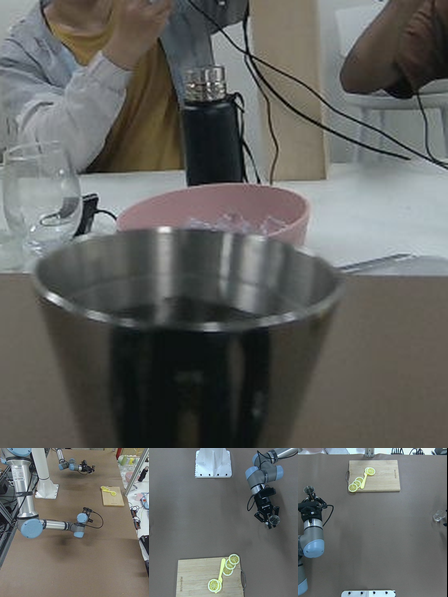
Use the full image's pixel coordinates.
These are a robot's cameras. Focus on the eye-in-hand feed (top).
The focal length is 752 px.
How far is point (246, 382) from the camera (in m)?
0.200
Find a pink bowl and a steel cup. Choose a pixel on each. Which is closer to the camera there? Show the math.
Pink bowl: at (215, 212), depth ≈ 85.2 cm
Steel cup: at (188, 372), depth ≈ 19.7 cm
Depths: 19.7 < 85.2
Closer: steel cup
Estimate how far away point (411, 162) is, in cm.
119.0
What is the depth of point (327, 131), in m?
1.156
